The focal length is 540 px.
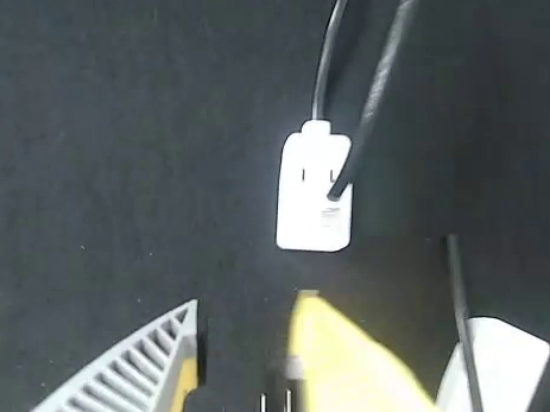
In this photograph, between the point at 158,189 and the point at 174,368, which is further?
the point at 158,189

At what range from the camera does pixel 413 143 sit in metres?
0.255

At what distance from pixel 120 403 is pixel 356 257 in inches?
6.76

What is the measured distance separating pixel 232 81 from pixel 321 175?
6.2cm

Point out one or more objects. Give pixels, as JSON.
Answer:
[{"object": "black cable", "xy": [333, 23]}]

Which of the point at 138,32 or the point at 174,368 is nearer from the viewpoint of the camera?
the point at 174,368

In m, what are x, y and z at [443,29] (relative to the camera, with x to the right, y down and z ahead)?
(0.077, -0.081, 0.259)

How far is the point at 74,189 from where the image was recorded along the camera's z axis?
0.788 feet

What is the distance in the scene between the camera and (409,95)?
0.256 metres

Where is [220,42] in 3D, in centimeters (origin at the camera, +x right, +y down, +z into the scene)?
(-2.5, -7.5, 25.0)

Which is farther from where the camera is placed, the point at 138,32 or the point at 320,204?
the point at 138,32

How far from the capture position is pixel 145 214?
242 mm

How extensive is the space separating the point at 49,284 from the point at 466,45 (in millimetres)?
219

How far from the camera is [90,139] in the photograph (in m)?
0.242

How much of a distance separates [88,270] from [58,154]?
2.13 inches

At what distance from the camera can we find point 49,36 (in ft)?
0.800

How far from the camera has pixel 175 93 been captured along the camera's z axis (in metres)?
0.247

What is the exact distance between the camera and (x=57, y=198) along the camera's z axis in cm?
23.9
